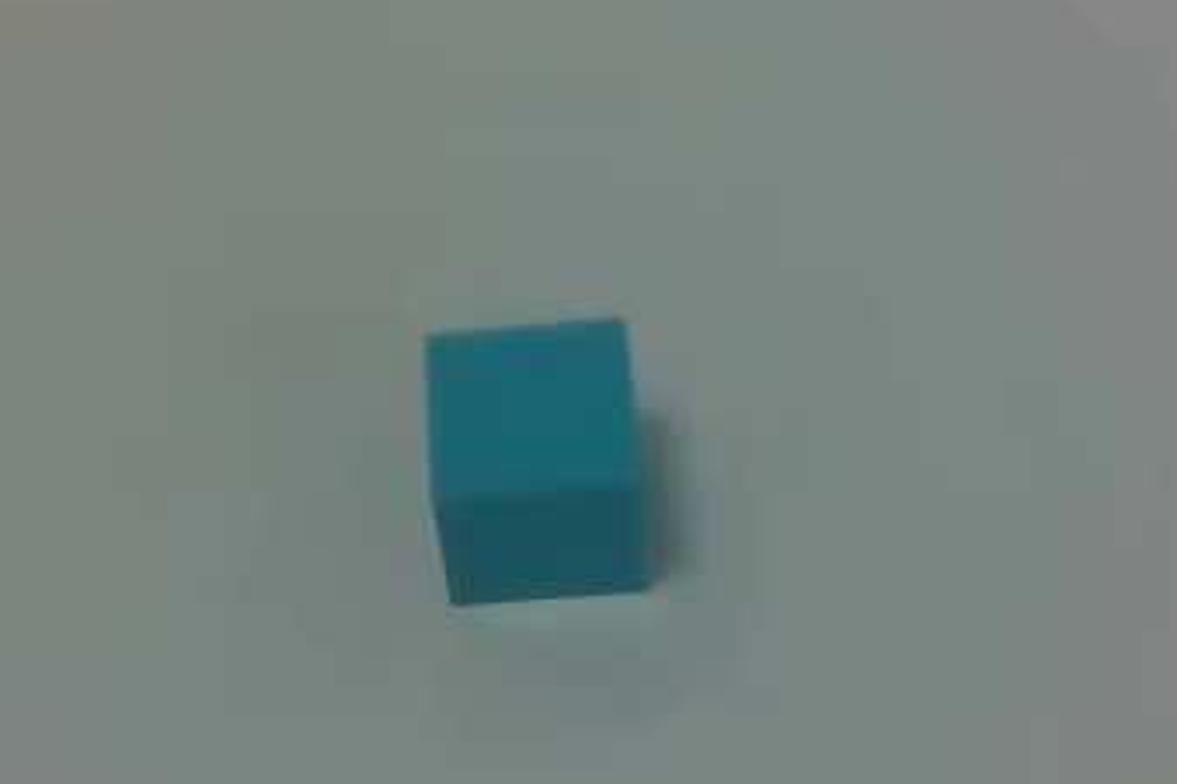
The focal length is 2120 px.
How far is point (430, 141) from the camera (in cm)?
52.4
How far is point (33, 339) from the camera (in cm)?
49.0
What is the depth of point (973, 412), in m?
0.458
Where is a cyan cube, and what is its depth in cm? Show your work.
Pixel: (534, 465)
Edge pixels: (525, 325), (549, 596)
Span in the image = √((549 − 525)² + (596 − 325)²) = 272 px
Real span ≈ 5.5 cm
Depth = focal length × real span ÷ span in the image = 2120 × 5.5 ÷ 272 = 42.9 cm
